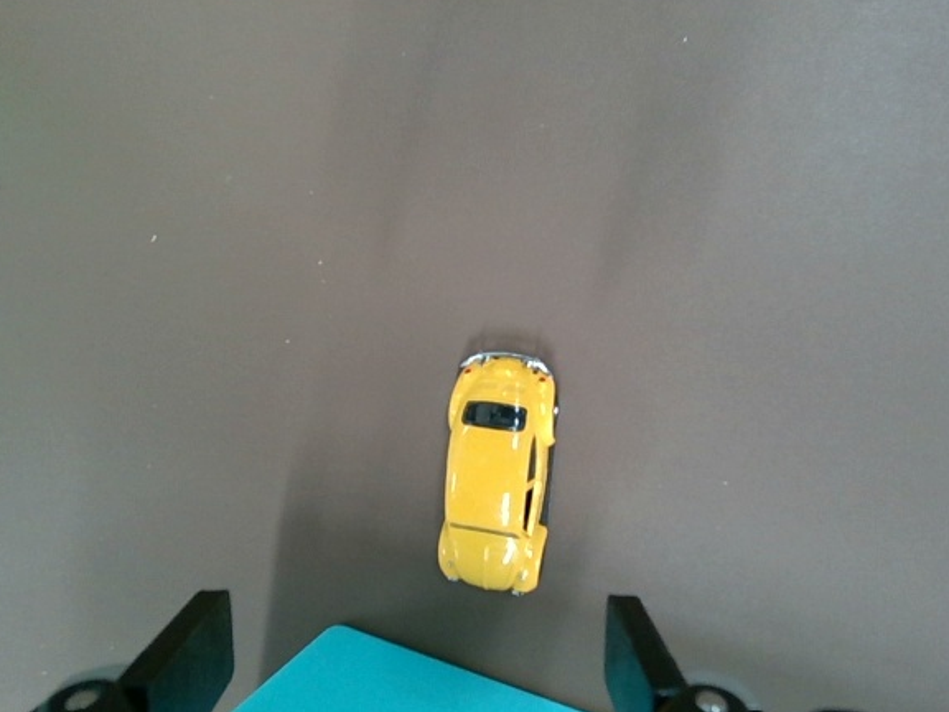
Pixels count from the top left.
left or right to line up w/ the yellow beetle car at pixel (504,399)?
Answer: Right.
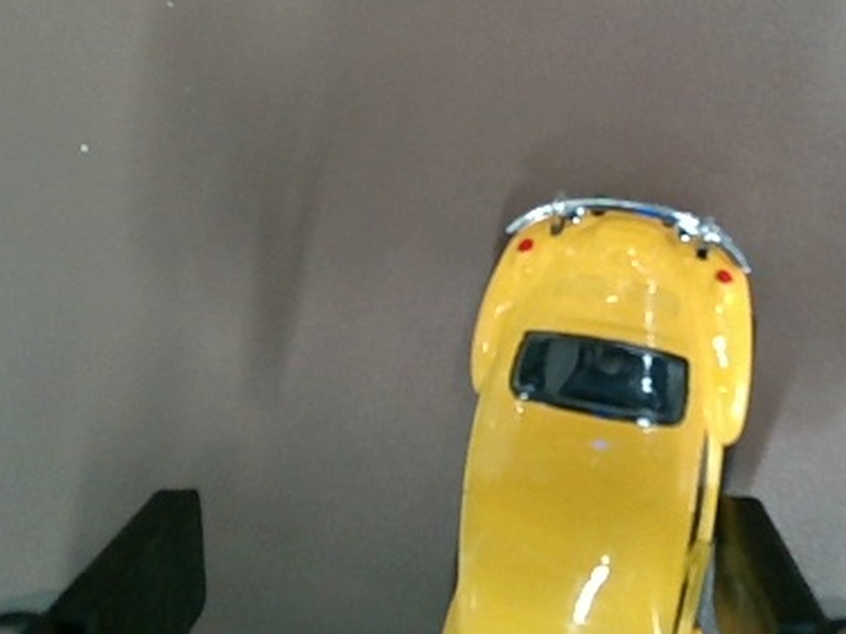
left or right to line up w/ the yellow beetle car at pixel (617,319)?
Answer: Right.
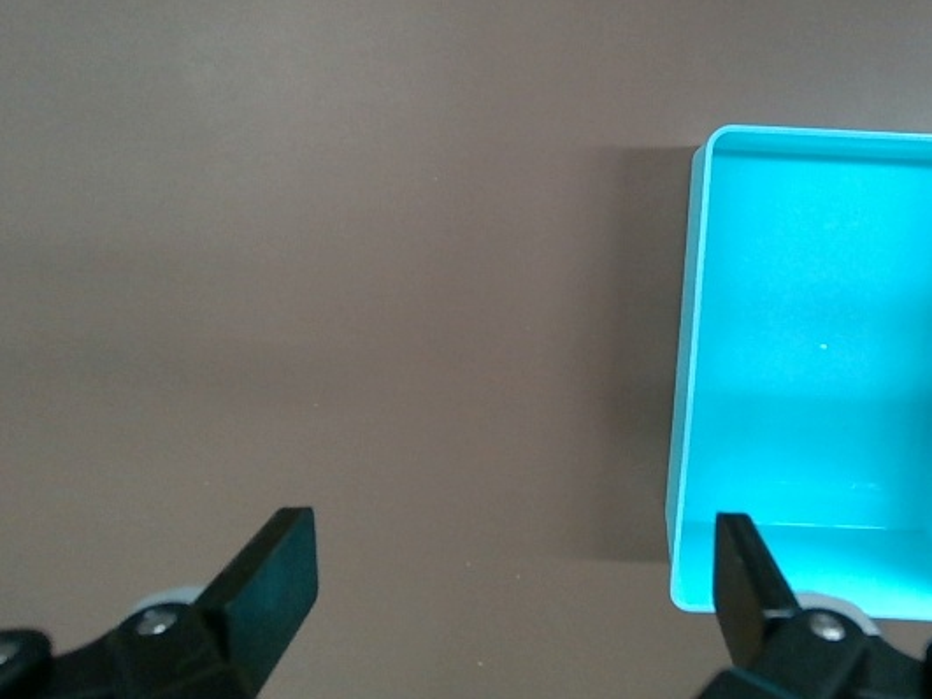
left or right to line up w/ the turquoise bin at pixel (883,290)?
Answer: Right.
